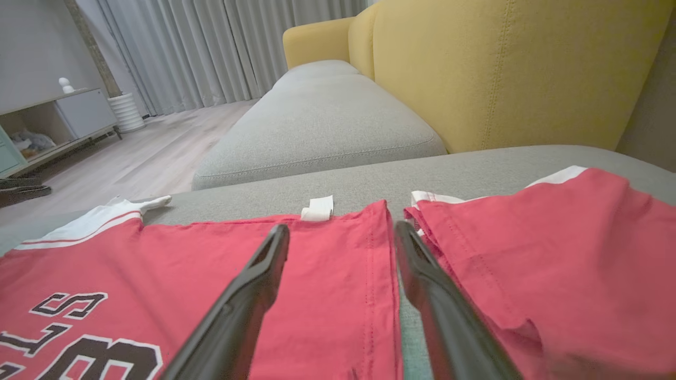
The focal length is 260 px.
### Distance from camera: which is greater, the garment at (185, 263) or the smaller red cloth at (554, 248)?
The garment is more distant.

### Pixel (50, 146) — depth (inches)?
Depth: 76.2 in.

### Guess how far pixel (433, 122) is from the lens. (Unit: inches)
25.1 in, roughly.

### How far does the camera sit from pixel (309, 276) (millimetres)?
187 mm, roughly.

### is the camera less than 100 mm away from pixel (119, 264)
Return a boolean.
false

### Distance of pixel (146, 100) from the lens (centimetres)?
It's roughly 327.9 cm from the lens.

